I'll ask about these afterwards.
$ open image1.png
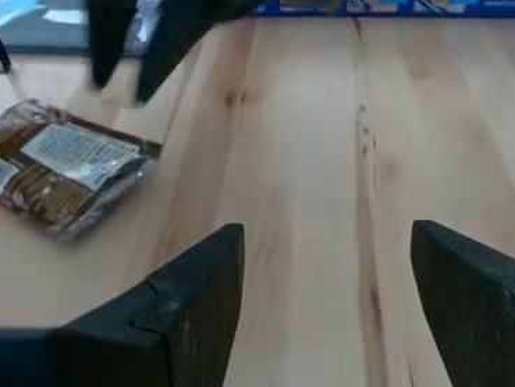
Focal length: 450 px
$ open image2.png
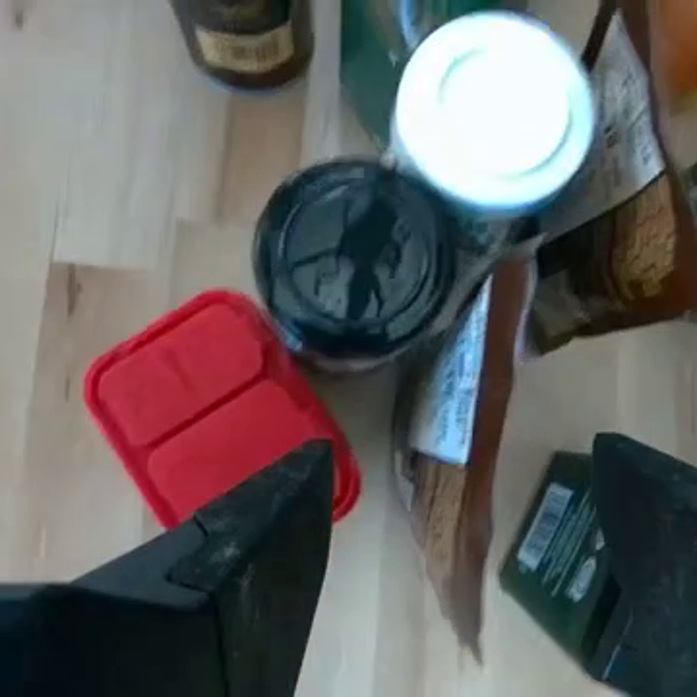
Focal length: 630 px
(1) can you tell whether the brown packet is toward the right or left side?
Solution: Right
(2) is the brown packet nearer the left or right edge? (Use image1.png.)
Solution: Left
